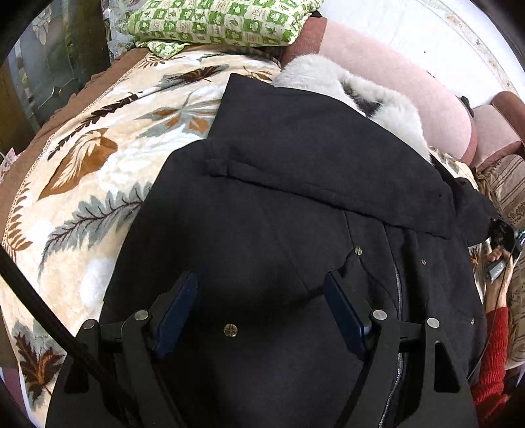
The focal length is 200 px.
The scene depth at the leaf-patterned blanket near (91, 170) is 18.2 cm.
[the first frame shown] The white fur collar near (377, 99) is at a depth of 33.5 cm.
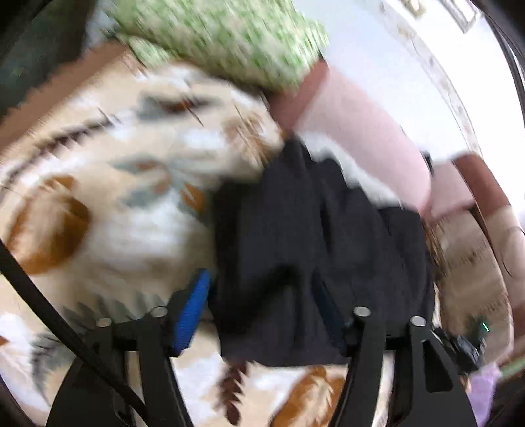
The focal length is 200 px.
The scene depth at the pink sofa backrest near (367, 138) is 49.0 cm.
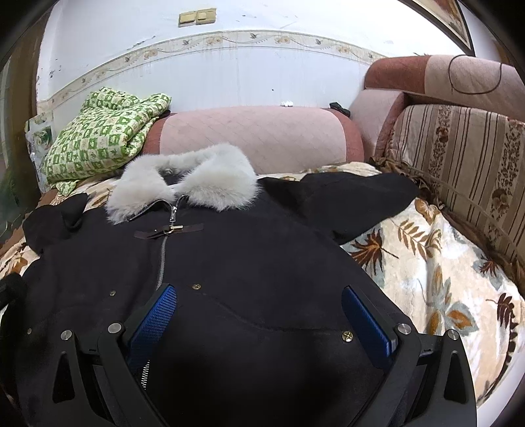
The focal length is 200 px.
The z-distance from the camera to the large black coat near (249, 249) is 26.1 cm.
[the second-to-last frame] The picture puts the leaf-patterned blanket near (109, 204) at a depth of 17.0 cm.
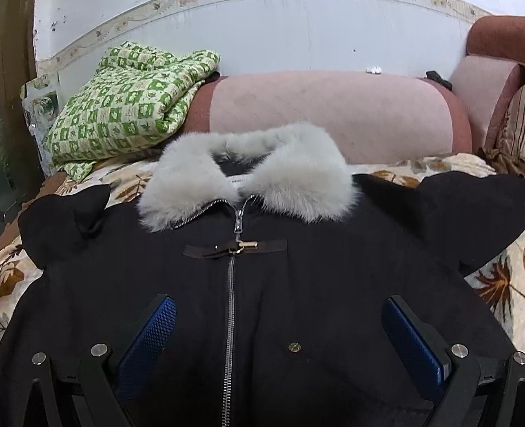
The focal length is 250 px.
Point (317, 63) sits 70.1 cm from the camera.
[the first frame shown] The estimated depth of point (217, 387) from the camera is 9.8 cm.
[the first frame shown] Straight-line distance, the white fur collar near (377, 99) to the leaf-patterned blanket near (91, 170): 53.6 cm.
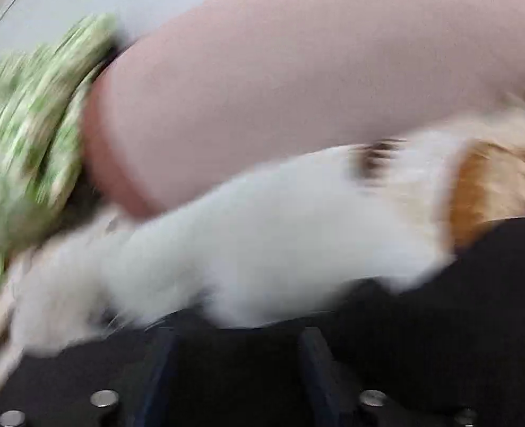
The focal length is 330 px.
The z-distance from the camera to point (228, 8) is 33.2 cm.
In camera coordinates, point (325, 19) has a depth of 28.8 cm.
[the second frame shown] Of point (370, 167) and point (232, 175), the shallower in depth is point (232, 175).
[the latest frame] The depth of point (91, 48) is 44.3 cm.
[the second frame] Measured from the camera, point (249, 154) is 33.8 cm away.
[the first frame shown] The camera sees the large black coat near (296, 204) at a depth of 19.8 cm.
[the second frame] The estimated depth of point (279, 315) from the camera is 12.7 cm.
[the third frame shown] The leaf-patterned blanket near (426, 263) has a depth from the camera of 24.0 cm.
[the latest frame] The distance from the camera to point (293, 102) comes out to 32.0 cm.
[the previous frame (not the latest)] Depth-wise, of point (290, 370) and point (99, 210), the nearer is point (290, 370).
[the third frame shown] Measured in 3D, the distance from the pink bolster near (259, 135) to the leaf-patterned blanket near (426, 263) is 54.8 cm.
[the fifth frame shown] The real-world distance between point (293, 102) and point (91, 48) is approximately 37.5 cm.
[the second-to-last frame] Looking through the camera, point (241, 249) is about 29.1 cm away.
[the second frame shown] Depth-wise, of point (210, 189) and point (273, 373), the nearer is point (273, 373).
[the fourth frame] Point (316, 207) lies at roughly 31.6 cm from the camera.
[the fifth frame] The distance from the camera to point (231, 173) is 36.9 cm.
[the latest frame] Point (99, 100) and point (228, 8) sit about 21.7 cm from each other.
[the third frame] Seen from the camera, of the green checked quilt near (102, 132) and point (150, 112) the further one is point (150, 112).
